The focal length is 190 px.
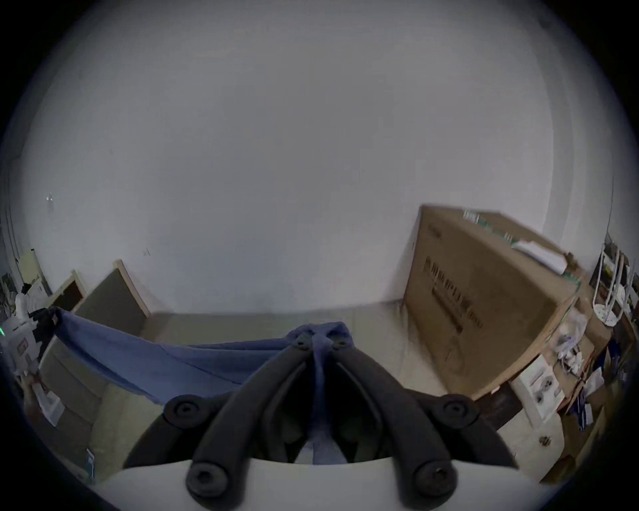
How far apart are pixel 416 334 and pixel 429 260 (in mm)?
310

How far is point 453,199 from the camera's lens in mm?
646

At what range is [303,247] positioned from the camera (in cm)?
71.1

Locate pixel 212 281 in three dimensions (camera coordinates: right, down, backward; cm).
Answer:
(-47.7, 11.5, -75.5)

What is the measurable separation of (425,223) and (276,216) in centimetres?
56.3

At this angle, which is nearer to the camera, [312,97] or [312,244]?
[312,97]

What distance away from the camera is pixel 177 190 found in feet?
1.807

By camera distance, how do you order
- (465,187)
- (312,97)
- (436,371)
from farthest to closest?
(465,187) > (436,371) > (312,97)

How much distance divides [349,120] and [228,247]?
631 millimetres

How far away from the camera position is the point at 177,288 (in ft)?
2.497

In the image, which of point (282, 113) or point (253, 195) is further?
point (253, 195)

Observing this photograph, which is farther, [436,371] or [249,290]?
[249,290]

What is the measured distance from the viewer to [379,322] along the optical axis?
760 millimetres

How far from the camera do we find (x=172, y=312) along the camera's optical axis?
822mm

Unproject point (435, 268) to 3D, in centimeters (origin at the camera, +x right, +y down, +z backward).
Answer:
(42.5, 4.6, -60.8)

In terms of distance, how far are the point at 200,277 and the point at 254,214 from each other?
1.331 ft

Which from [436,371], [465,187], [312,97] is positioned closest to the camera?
[312,97]

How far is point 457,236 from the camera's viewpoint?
478mm

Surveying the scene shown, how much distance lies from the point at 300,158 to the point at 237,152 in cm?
21.2

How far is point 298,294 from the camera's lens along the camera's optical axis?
819mm

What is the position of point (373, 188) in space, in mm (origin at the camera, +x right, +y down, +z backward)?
(190, -237, -617)

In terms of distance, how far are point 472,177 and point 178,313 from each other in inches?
62.58

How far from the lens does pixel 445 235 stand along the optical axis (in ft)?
1.779
